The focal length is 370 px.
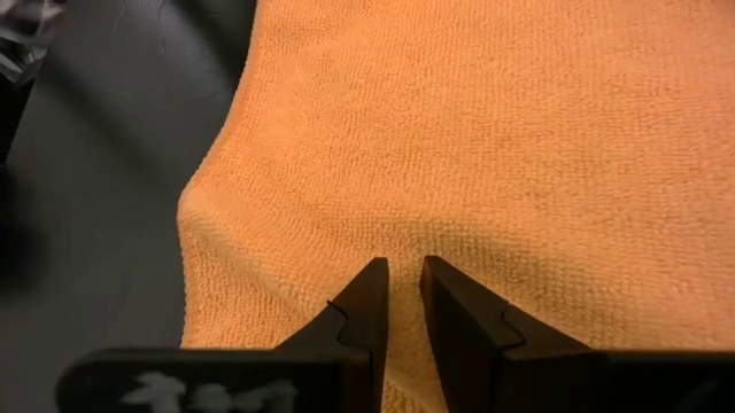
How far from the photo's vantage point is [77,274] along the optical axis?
14.6 centimetres

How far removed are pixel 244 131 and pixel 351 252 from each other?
0.228ft

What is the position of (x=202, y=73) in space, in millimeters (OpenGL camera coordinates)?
(-76, 61, -167)

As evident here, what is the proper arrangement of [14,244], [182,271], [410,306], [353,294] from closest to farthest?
[353,294] → [410,306] → [182,271] → [14,244]

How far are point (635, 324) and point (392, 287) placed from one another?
6.0 cm

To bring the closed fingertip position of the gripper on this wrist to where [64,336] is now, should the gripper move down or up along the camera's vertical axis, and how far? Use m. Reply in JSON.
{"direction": "down", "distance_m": 0.029}

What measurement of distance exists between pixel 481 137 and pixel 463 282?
0.177 ft

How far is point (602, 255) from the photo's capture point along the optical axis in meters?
0.10

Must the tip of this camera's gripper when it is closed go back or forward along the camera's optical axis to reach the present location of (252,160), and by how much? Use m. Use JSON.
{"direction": "forward", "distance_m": 0.029}

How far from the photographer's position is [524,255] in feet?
0.33

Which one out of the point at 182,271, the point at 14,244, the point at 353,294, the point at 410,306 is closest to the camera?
the point at 353,294

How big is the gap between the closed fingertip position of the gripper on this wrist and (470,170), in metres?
0.04

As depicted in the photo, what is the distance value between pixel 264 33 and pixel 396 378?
0.485ft

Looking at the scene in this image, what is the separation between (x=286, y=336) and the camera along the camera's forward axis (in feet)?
0.36

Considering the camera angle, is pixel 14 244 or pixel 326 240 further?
pixel 14 244

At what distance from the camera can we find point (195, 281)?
4.83 inches

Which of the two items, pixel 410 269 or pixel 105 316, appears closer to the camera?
pixel 410 269

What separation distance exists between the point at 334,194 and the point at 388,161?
0.069 feet

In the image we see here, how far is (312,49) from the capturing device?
0.503 feet

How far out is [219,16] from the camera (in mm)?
179

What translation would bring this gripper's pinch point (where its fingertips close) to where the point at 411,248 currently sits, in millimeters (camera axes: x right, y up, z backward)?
(2, 7, 0)

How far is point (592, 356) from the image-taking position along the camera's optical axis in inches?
1.45

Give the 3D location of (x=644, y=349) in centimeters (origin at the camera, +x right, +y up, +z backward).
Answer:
(6.5, -3.3, -8.7)

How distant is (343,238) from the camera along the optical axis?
0.12m

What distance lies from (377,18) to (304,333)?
13.2 centimetres

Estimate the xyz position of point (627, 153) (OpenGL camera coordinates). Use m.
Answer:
(0.074, 0.016, -0.105)

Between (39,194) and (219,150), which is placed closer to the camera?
(219,150)
